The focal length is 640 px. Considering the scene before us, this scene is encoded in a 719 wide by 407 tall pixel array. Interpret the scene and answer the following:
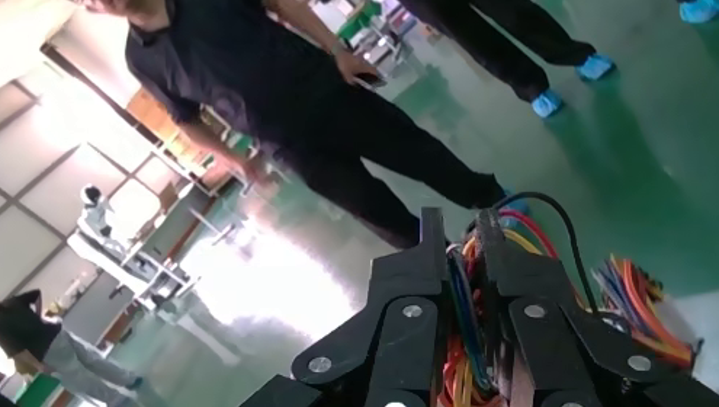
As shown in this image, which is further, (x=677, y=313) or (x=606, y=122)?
(x=606, y=122)

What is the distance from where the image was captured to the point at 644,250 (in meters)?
1.995

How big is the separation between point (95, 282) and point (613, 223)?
7.619 m

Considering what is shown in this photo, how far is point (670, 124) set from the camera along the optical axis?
7.774 ft

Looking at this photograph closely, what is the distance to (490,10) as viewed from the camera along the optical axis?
2.860m

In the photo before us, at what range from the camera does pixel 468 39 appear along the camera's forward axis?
2910 millimetres

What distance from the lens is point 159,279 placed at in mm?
8076

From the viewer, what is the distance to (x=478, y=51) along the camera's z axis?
293.9 cm

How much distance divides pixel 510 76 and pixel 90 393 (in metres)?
4.778

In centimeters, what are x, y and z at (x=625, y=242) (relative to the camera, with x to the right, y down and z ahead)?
(91.6, 13.2, 210.1)

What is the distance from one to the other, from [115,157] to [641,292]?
953.4 cm

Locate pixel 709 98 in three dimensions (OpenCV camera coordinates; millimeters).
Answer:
(1333, -402, 2305)

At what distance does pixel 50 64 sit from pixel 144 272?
3297 mm

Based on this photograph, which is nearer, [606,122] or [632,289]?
[632,289]

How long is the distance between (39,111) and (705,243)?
883.3 centimetres

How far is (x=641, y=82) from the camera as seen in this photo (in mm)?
2764

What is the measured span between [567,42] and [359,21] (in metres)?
3.945

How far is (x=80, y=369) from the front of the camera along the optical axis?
5726 mm

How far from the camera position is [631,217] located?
7.094 ft

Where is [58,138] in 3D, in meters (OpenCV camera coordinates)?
(-3.973, -0.852, 8.822)
